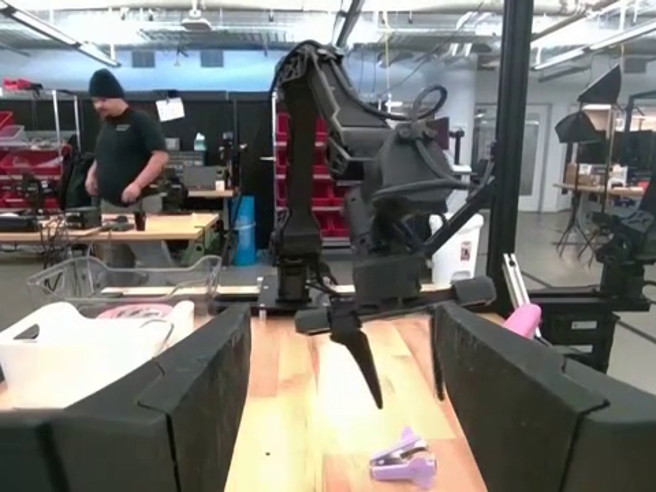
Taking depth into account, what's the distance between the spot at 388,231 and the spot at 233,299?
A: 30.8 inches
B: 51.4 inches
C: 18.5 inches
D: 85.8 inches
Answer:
C
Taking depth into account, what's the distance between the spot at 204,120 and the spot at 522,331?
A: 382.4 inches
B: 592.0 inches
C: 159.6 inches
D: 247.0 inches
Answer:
C
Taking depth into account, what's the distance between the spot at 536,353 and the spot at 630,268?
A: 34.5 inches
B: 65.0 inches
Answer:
A
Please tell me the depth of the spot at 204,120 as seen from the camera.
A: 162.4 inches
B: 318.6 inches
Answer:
A
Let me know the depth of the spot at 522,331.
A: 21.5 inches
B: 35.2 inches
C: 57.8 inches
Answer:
A
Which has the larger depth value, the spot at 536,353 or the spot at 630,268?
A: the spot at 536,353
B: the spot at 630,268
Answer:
B
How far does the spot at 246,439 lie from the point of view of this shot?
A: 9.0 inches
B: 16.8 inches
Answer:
B
